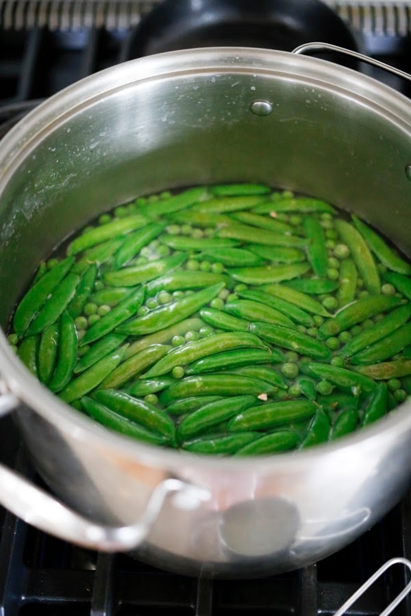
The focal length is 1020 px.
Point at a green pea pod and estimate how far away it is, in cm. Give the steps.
Pixel: (205, 350)
Edge pixels: (146, 372), (257, 337)
Span in pixels = √((257 - 146)² + (372 - 337)²) = 116 px
Actual span ≈ 7.2 cm
Depth = focal length × actual span / span in pixels = 1020 × 7.2 / 116 = 63.3 cm
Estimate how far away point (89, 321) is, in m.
0.650
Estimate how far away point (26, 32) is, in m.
0.763
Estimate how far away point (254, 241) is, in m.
0.683
